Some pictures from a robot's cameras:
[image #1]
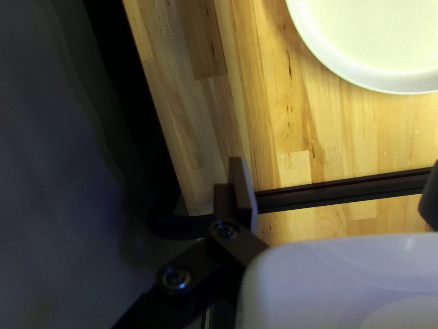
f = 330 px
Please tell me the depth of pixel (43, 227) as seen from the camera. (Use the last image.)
The camera is 30.7 cm from pixel (43, 227).

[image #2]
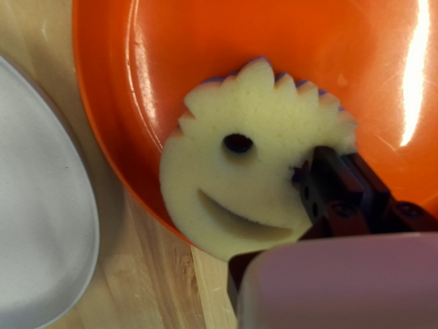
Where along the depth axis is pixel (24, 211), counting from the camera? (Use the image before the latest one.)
The depth is 28.7 cm.

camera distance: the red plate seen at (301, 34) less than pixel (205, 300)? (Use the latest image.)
yes

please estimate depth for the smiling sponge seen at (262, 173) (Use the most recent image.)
Around 16.1 cm.

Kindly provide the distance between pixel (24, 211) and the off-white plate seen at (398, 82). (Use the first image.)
Roughly 36.4 cm.

